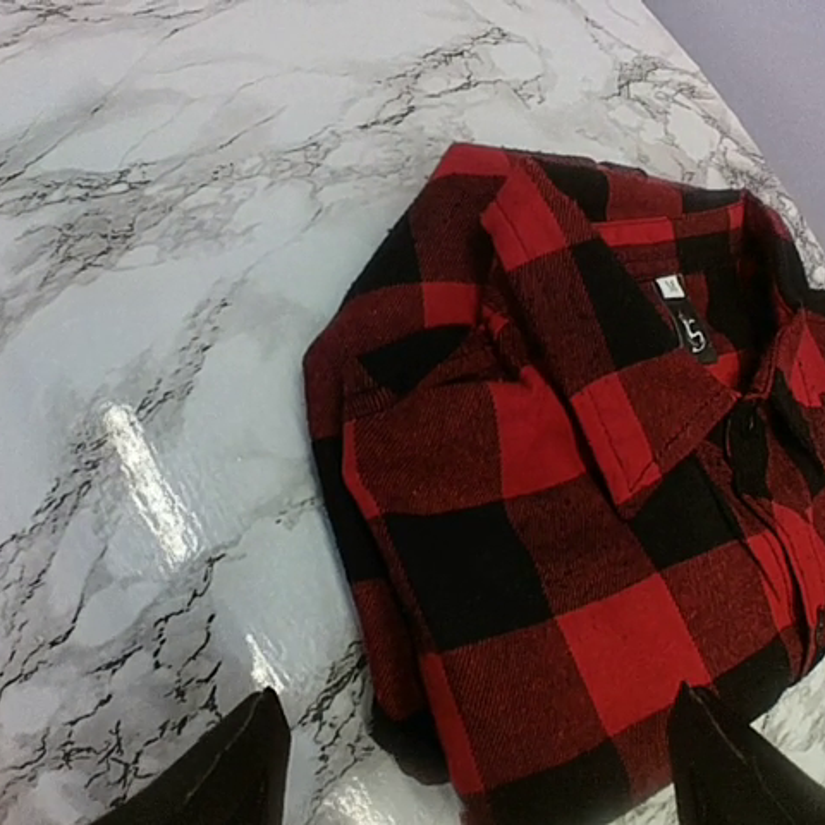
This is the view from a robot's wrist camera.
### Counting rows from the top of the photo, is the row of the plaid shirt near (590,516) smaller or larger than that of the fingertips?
smaller

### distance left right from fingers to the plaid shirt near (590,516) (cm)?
3.3 centimetres to the right

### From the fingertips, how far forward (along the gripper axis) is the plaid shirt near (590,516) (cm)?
7.9 centimetres

